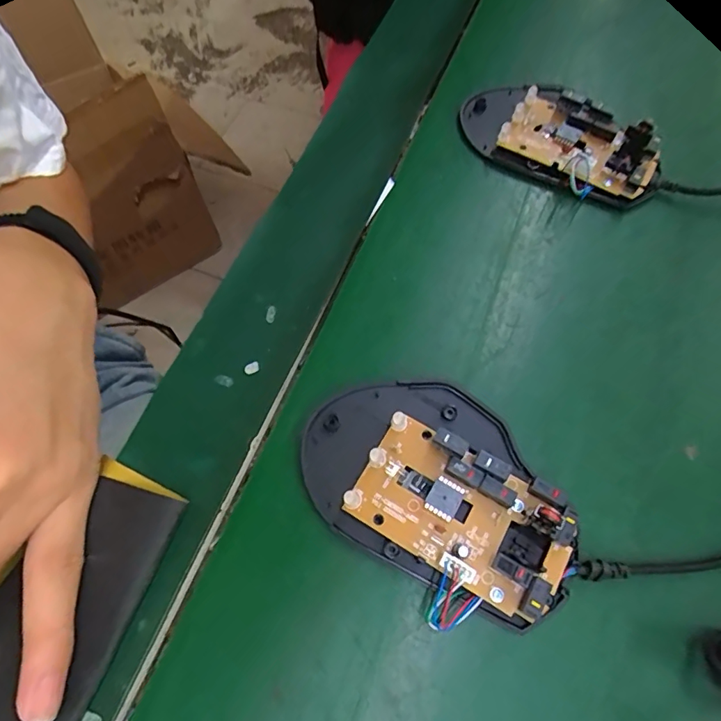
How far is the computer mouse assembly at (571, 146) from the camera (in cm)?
26.4
